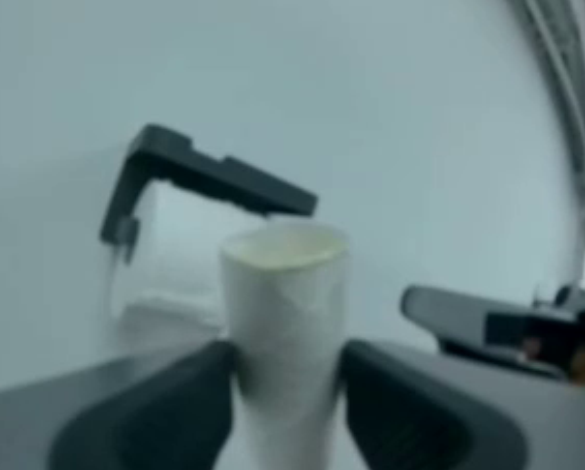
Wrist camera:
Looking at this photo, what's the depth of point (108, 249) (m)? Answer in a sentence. The distance from the camera to point (108, 249) is 0.264 m.
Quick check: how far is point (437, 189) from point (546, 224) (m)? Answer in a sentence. Going straight from point (437, 189) to point (546, 224) covers 1.287 m.
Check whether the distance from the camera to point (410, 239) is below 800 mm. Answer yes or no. yes
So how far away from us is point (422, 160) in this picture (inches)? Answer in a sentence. The depth of point (422, 160) is 21.8 in.
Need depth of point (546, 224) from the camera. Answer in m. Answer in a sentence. The camera is separated from point (546, 224) by 1.373 m.
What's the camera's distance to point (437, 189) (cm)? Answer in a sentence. Relative to the camera, point (437, 189) sits at a depth of 59.8 cm.
